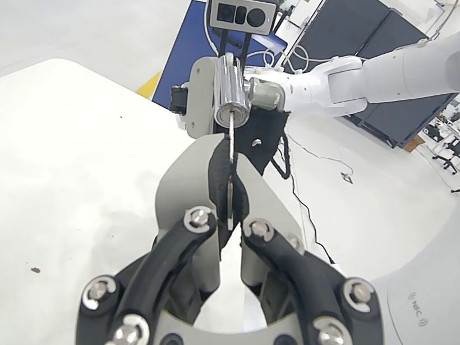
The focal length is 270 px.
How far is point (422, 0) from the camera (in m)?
5.376
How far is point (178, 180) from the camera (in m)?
0.107
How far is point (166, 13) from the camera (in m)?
3.916
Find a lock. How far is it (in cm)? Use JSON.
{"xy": [230, 92], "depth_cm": 14.4}
